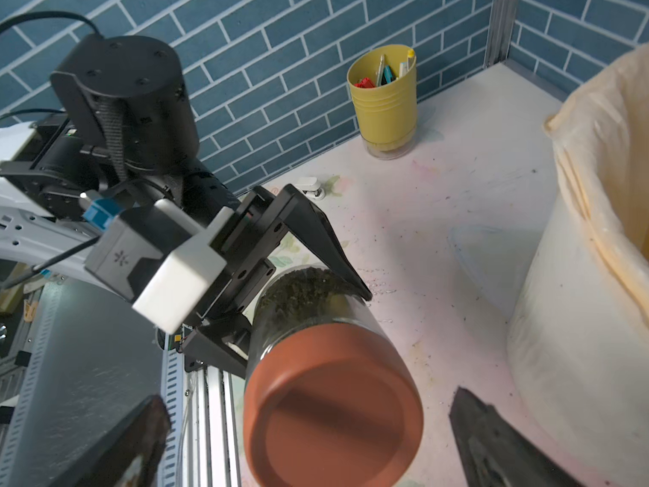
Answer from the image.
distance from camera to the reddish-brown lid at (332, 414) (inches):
4.7
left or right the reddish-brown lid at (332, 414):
right
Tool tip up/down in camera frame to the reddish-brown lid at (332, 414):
down
